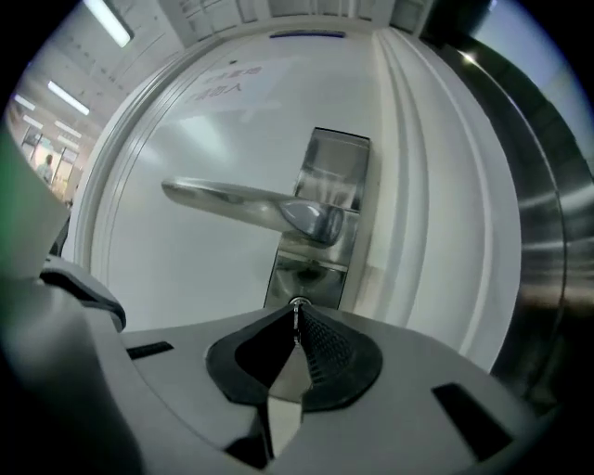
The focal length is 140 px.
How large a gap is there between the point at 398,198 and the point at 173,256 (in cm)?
25.7

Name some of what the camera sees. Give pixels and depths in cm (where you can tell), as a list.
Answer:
- small metal key [296,321]
- lock plate [311,270]: 11.8 cm
- lever handle [246,200]: 6.9 cm
- white door [185,288]: 13.9 cm

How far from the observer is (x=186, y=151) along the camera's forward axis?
0.554 ft

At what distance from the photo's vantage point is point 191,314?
134 mm

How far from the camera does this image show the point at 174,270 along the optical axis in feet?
0.47

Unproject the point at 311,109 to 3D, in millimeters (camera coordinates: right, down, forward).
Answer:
(18, -176, 152)

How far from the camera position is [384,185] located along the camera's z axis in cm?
12.1

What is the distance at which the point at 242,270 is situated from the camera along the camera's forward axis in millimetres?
134

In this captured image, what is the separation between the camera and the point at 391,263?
0.09 meters

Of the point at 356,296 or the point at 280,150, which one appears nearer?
the point at 356,296

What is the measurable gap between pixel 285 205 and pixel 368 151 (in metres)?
0.13

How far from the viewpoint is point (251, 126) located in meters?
0.16

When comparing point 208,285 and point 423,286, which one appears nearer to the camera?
point 423,286

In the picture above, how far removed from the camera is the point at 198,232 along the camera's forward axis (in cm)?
14.6

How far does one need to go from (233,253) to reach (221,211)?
0.07m

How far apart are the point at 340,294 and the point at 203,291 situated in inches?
5.73

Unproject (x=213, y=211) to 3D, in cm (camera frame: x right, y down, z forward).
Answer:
(-5.3, -1.6, 8.0)

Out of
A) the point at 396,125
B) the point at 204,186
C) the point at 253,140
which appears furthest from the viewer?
the point at 253,140
